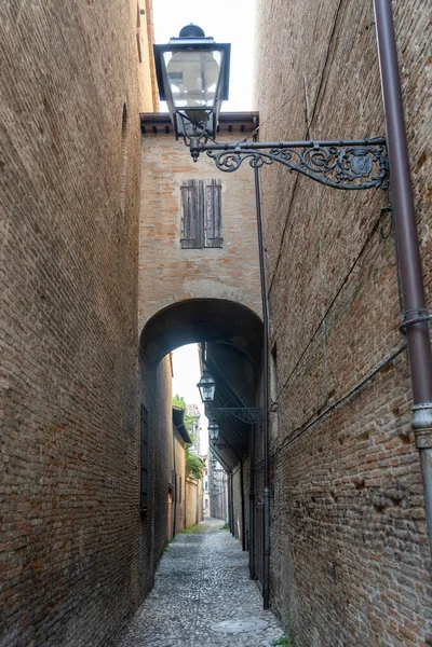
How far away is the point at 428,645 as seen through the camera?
277cm

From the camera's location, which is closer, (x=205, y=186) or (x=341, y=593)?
(x=341, y=593)

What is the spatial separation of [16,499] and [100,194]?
157 inches

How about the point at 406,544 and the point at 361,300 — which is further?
the point at 361,300

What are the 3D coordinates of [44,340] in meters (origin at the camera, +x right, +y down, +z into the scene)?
(-1.35, 0.13, 4.45)

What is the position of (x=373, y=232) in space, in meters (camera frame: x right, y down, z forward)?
(1.04, -0.60, 3.73)

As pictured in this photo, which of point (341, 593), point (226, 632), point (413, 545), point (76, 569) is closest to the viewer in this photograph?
point (413, 545)

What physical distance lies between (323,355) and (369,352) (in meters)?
1.47

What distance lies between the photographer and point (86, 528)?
577cm

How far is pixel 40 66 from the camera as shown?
14.1ft

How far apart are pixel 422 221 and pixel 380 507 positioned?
177cm

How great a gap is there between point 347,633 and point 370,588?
2.62 ft

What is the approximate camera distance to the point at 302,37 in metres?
6.45

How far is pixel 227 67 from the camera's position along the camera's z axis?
12.9 feet

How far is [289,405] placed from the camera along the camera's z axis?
24.8 feet

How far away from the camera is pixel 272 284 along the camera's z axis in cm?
936

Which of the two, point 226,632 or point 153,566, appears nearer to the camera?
point 226,632

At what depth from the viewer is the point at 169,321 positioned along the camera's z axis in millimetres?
11055

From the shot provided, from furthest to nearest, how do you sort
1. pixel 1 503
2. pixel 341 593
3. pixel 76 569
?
pixel 76 569 > pixel 341 593 > pixel 1 503

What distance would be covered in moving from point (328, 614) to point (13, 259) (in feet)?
12.7

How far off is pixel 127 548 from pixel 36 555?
4.49 meters

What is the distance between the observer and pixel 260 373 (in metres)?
11.7

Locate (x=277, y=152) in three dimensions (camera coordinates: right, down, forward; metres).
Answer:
(0.41, -1.14, 3.75)
